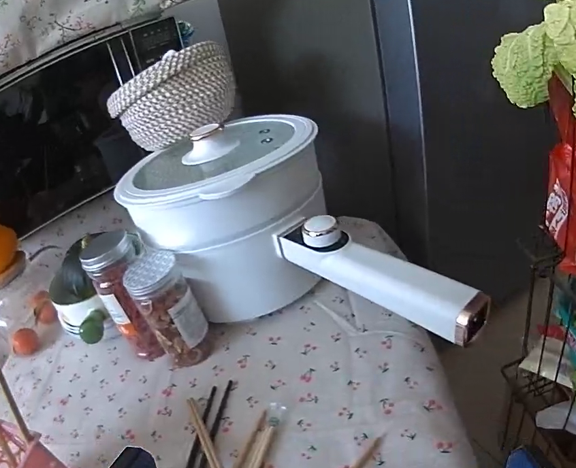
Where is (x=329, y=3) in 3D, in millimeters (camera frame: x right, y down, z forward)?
(49, -347, 553)

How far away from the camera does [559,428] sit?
33.2cm

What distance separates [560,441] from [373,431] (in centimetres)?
22.6

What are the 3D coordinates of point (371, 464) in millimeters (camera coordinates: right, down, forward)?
(64, 180, 288)

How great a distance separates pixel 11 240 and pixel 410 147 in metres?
0.558

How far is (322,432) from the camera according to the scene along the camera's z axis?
0.327 m

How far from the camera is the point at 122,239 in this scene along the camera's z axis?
0.408 meters

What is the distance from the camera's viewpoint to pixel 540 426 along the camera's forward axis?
0.353 meters

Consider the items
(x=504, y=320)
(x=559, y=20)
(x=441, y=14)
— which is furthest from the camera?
(x=504, y=320)

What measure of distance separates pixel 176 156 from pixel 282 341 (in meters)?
0.253

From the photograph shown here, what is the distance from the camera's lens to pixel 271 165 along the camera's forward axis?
0.380m

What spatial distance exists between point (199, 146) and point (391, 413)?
1.092 ft

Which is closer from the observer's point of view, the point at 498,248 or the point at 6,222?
the point at 6,222

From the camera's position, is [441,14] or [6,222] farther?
[6,222]

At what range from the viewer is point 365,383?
1.184 feet

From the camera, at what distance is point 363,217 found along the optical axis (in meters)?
0.712

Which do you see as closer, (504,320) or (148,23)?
(148,23)

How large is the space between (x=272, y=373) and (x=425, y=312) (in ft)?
0.586

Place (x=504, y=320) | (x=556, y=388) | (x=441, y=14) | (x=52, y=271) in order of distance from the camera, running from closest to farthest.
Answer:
1. (x=556, y=388)
2. (x=441, y=14)
3. (x=52, y=271)
4. (x=504, y=320)

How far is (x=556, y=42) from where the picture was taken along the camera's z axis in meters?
0.179

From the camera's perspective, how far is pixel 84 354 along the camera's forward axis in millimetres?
494

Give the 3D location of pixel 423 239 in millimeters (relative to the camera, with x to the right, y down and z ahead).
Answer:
(198, 4, 595)

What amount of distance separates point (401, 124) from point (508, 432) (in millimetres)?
447
